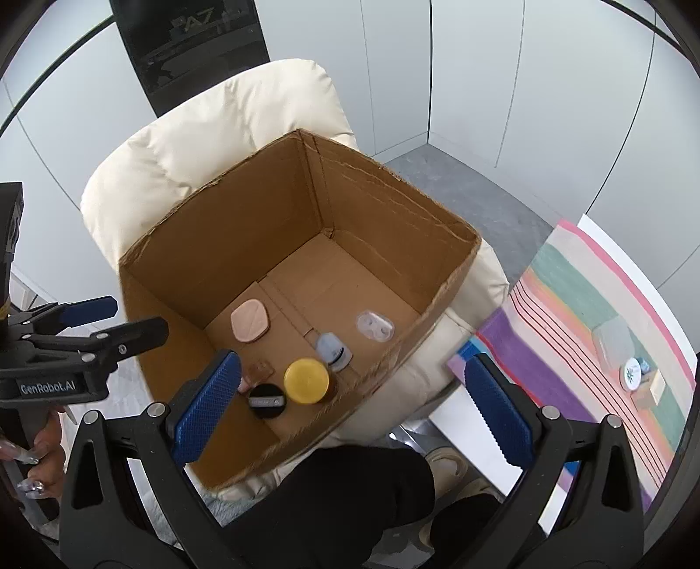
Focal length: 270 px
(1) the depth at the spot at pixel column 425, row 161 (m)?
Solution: The camera is 1.231 meters from the spot at pixel column 425, row 161.
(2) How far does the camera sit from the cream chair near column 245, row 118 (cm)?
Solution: Around 38.5 centimeters.
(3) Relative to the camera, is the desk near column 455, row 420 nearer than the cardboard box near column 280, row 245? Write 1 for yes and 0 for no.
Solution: 1
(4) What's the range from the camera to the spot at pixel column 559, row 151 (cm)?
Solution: The camera is 70.3 centimeters from the spot at pixel column 559, row 151.
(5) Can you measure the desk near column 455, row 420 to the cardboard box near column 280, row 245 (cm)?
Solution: Roughly 37.1 centimeters.
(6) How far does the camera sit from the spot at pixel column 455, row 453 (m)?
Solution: Approximately 0.542 meters.
